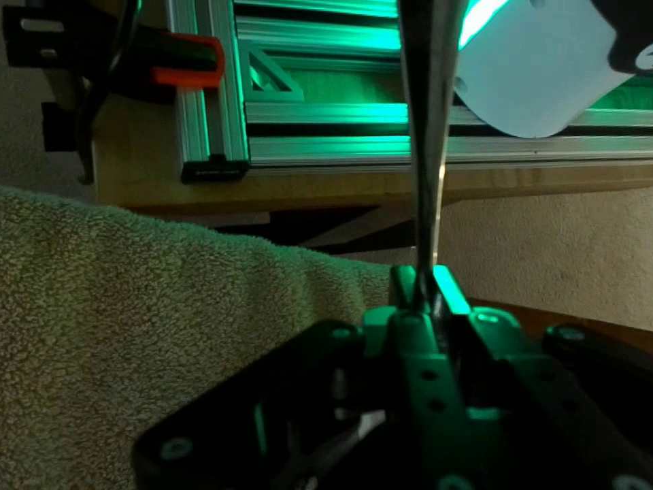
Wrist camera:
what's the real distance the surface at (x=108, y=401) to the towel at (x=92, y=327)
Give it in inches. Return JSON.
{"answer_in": 1.4}
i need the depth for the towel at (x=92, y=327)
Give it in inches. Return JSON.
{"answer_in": 9.6}
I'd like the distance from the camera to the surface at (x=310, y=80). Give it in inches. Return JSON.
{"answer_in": 13.1}
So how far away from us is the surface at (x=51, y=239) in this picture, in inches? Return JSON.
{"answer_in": 9.5}
